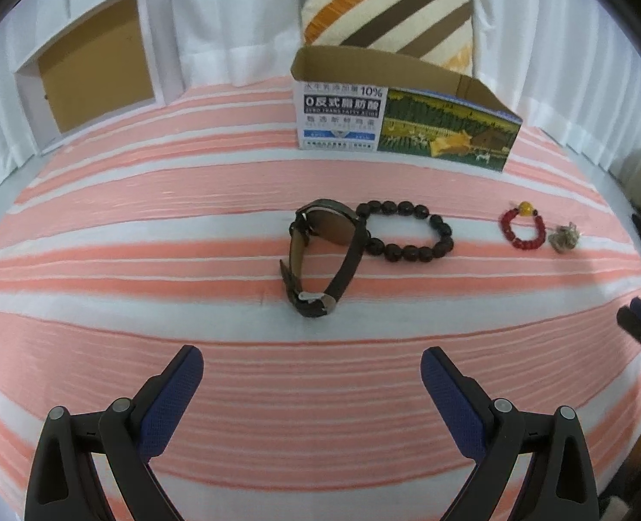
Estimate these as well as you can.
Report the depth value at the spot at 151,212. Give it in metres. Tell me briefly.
The spot at 151,212 has a depth from the camera of 0.20 m.
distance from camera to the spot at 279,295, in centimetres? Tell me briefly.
The spot at 279,295 appears at a camera distance of 16 cm.
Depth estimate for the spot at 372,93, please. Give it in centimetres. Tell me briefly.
Measured from the camera, the spot at 372,93 is 22 cm away.
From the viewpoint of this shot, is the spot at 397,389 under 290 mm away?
yes
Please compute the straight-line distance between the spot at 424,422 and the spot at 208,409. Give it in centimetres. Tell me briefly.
The distance of the spot at 424,422 from the spot at 208,409 is about 11 cm.
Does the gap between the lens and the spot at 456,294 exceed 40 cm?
no
